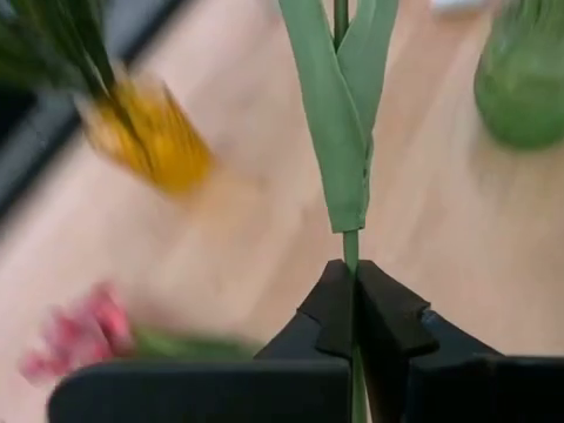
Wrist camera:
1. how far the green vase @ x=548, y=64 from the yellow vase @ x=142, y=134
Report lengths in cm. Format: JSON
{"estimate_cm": 26.6}
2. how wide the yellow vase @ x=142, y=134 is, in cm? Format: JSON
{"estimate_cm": 6.4}
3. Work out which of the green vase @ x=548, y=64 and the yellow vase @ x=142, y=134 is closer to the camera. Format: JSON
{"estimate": "green vase"}
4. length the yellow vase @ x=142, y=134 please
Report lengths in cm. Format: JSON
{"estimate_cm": 9.4}
